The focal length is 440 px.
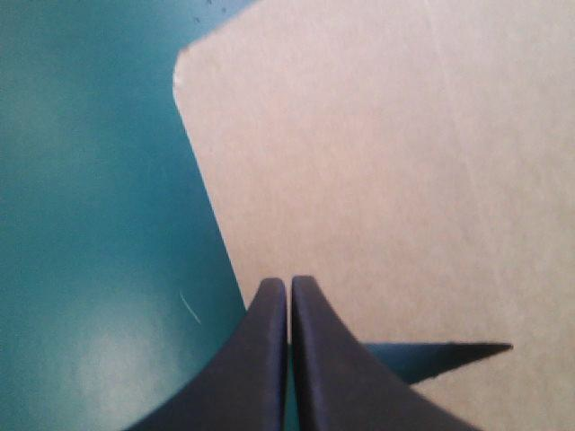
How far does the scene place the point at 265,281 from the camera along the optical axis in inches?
4.43

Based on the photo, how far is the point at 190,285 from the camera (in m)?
0.231

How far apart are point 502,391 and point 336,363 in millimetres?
176

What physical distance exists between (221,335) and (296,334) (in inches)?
5.53

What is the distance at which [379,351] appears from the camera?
8.63 inches

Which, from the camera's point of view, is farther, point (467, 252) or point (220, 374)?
point (467, 252)

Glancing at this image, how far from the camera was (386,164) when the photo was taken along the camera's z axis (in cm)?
23.9

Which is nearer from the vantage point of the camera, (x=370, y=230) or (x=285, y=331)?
(x=285, y=331)

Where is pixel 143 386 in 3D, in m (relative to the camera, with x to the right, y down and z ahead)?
(-0.070, 0.096, 0.223)

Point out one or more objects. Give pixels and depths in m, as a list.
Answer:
- notch (440, 355): 0.217 m

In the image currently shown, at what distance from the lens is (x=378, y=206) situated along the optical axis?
0.235 meters

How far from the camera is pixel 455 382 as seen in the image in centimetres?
21.3

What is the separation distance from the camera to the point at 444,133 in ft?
0.789

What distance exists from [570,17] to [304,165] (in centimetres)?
16.7

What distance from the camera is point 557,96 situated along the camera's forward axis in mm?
240

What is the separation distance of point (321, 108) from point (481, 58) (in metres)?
0.091

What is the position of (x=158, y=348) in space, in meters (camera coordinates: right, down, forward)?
(-0.063, 0.079, 0.226)
